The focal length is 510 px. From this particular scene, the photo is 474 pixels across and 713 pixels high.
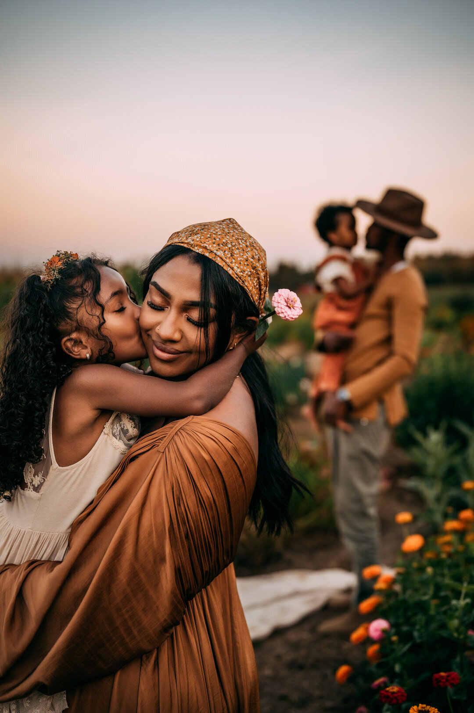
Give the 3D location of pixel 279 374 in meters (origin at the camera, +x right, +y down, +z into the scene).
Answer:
(0.54, 0.22, 6.38)

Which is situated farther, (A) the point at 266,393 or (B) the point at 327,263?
(B) the point at 327,263

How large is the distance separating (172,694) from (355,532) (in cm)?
223

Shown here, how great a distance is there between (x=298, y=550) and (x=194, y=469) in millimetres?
3417

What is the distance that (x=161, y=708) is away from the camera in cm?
137

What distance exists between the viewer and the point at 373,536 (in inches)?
133

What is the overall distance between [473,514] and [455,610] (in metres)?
0.70

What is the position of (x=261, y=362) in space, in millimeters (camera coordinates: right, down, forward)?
(91, 23, 1908)

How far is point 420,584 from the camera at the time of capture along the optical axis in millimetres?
2303

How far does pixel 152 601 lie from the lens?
1291mm

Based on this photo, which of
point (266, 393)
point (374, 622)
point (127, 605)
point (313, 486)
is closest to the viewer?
point (127, 605)

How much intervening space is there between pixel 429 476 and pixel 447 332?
5.88 meters

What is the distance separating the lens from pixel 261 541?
4.20 meters

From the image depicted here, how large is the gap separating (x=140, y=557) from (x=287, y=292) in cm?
86

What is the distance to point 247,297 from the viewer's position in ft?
5.28

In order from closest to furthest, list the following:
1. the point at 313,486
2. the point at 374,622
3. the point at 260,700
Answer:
1. the point at 374,622
2. the point at 260,700
3. the point at 313,486

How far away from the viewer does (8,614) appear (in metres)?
1.38

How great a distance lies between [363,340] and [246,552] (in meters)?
2.03

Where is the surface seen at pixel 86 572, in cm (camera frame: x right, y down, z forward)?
(-39, 56, 133)

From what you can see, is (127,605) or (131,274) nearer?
(127,605)

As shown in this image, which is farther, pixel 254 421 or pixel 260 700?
pixel 260 700

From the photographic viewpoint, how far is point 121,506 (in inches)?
54.0

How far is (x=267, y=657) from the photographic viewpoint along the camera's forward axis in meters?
3.16
